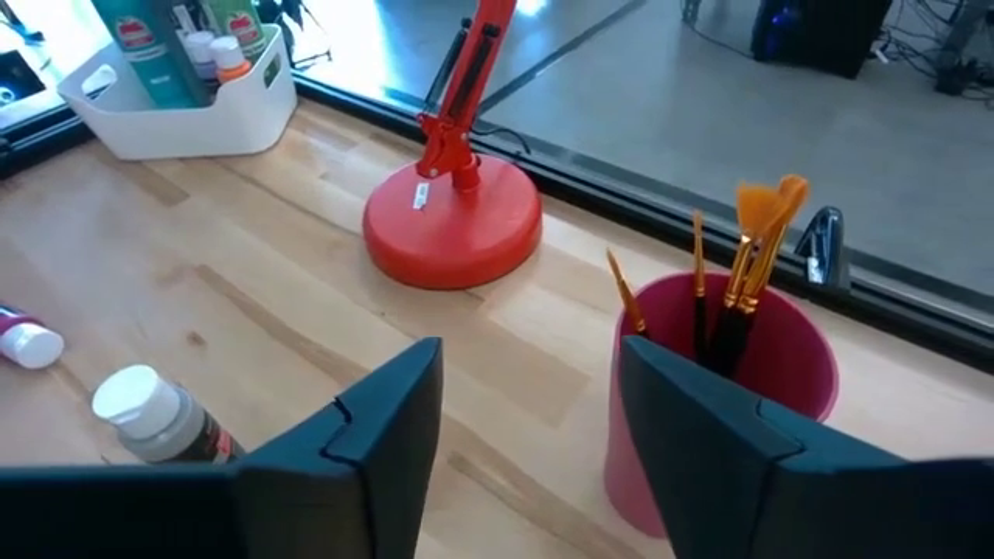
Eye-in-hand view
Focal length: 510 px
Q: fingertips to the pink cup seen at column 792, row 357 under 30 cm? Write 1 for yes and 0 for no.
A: 1
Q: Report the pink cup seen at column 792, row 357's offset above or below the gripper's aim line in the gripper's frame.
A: down by 4.2 cm
